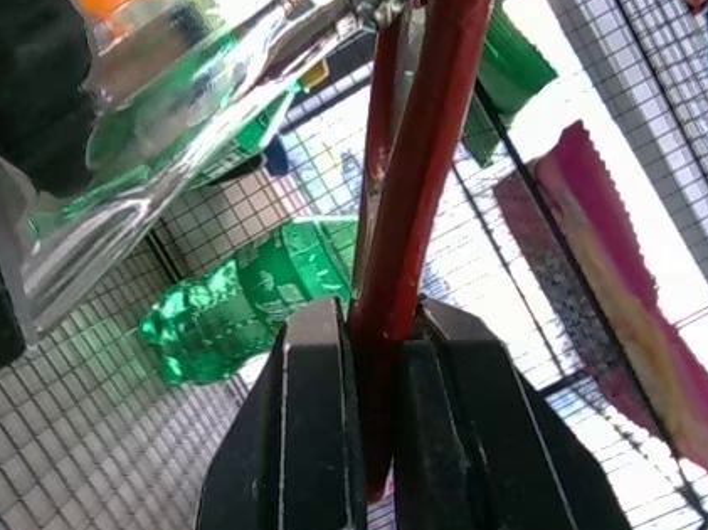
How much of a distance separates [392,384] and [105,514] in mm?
188

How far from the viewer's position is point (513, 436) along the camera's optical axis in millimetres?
68

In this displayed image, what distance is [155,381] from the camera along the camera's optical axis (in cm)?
32.7

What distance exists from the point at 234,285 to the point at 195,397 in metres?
0.066

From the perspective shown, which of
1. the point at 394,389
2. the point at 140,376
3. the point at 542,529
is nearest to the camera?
the point at 542,529

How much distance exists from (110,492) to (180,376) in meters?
0.118

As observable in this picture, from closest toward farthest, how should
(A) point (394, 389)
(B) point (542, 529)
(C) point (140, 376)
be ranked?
(B) point (542, 529)
(A) point (394, 389)
(C) point (140, 376)

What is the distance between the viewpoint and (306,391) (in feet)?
0.235

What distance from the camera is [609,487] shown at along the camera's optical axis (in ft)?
0.225

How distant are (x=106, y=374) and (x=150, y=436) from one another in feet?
0.113

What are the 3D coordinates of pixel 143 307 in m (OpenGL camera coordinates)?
(-0.117, -0.023, -0.360)

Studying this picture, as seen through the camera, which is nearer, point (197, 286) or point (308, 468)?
point (308, 468)

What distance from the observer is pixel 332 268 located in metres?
0.331

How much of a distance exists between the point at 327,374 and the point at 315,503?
0.016 m

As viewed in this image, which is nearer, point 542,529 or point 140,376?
point 542,529

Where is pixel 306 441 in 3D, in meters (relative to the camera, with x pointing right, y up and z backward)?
(-0.005, -0.018, -0.066)

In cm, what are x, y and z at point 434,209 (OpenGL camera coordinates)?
(0.9, 0.6, -7.5)

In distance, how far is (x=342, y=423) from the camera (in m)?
0.068

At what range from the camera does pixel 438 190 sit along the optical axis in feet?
0.244

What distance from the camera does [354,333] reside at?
0.268 ft

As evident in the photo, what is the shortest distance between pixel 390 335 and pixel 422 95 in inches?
1.11

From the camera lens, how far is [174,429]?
0.316 metres

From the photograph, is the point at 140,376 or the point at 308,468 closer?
the point at 308,468
